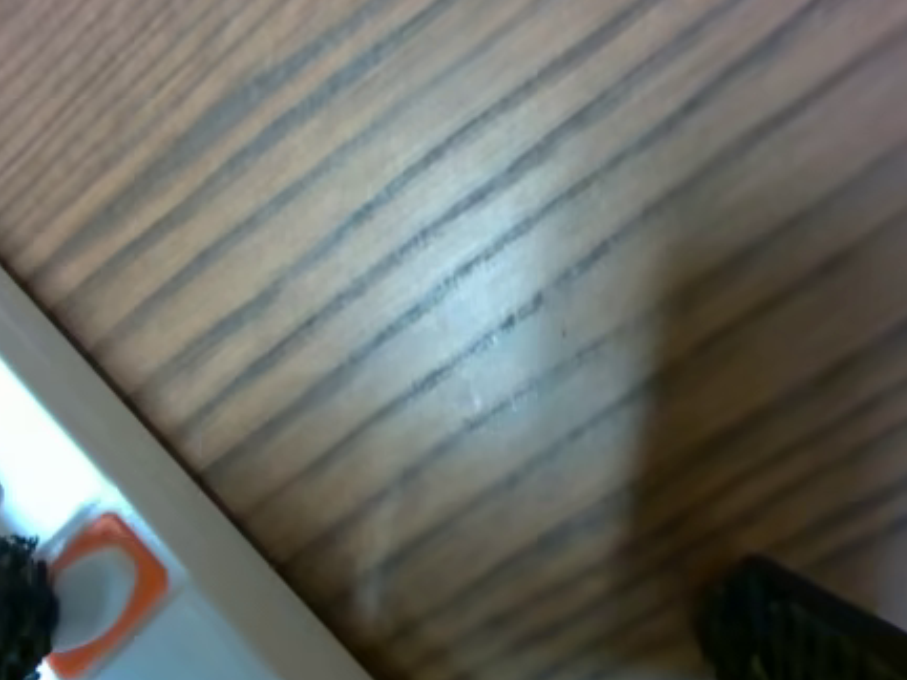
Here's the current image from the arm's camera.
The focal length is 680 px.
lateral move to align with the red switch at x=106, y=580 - 0.043 m left
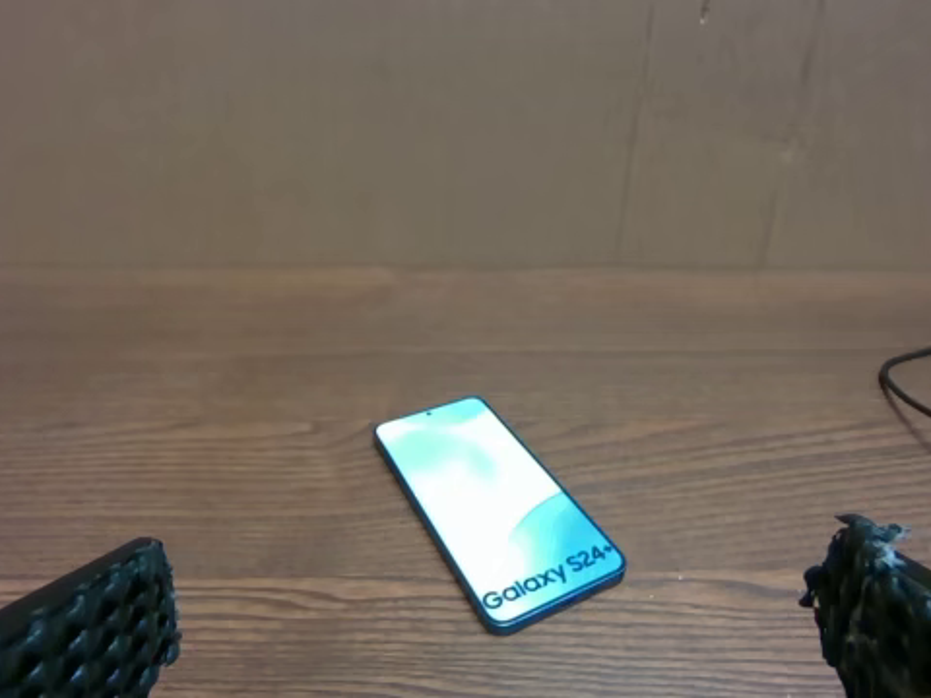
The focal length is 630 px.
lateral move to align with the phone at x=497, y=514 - 0.010 m right
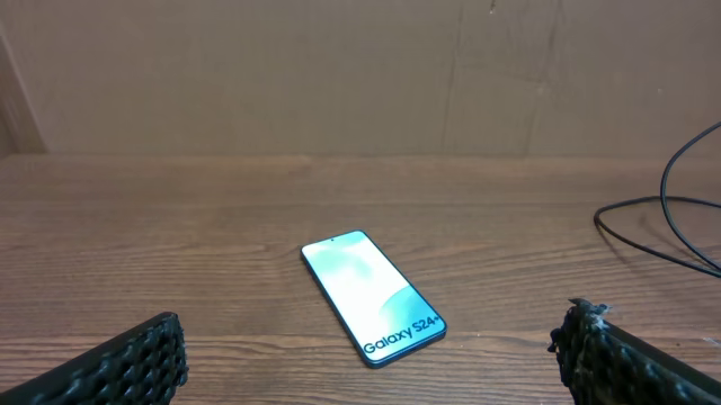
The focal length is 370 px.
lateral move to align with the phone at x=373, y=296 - 0.011 m right
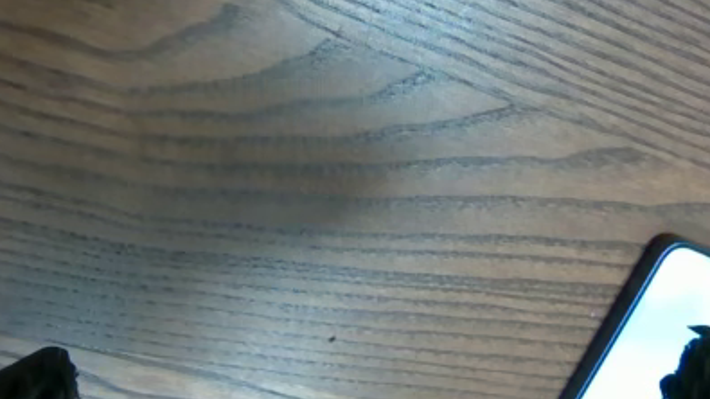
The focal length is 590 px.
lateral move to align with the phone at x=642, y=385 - 0.113 m right
